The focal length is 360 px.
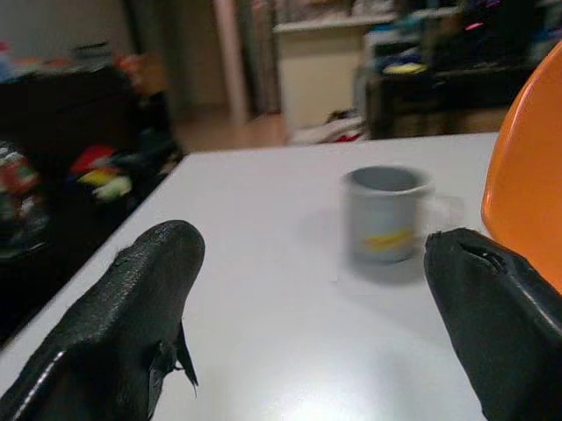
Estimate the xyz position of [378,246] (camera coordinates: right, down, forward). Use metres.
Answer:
(0.086, 0.034, 0.337)

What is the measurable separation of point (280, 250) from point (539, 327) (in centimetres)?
33.8

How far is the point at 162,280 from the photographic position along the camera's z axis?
0.247ft

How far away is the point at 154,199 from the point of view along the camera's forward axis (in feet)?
1.927

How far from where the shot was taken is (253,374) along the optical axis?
0.836 feet

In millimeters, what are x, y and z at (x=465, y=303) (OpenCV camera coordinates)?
(41, 21, 81)

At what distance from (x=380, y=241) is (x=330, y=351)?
115mm

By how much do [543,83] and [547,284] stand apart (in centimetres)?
20.3

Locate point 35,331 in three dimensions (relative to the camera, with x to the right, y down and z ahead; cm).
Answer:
(-22.4, 10.8, 31.6)

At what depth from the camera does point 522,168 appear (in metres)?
0.215

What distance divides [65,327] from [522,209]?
233 mm

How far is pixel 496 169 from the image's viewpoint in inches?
8.56

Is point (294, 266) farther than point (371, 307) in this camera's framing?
Yes

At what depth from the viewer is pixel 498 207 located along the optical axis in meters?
0.213

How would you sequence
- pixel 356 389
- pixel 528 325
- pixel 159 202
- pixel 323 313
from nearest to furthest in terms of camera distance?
pixel 528 325 < pixel 356 389 < pixel 323 313 < pixel 159 202

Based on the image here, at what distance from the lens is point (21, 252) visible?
100.2 centimetres

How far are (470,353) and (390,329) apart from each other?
8.48 inches

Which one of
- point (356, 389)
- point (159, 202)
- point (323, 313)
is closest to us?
point (356, 389)

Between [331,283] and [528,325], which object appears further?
[331,283]

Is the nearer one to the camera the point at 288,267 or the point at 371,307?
the point at 371,307

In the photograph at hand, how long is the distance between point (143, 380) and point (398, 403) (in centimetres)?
20.6

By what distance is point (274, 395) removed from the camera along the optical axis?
0.239m

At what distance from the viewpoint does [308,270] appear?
0.359 metres
